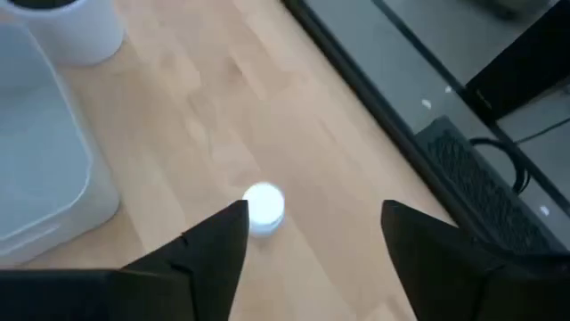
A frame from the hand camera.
Question: How far must the fingertips go to be at the basket located at x=44, y=169?
Answer: 31.4 cm.

